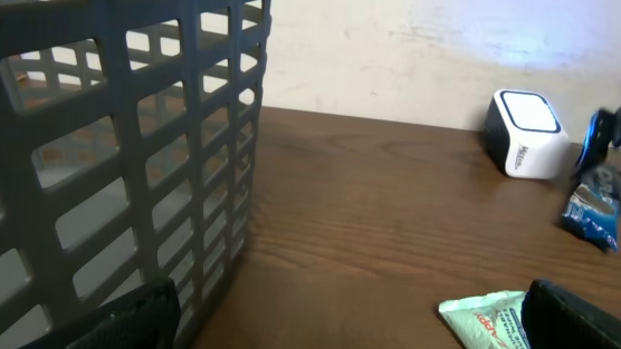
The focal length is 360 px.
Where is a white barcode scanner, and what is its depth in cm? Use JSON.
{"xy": [526, 135], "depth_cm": 46.8}
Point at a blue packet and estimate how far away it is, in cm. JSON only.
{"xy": [590, 215], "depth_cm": 39.1}
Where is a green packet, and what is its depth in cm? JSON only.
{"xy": [484, 318], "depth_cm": 27.0}
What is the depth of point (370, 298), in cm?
30.4
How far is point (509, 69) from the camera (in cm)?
56.8
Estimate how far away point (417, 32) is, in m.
0.550
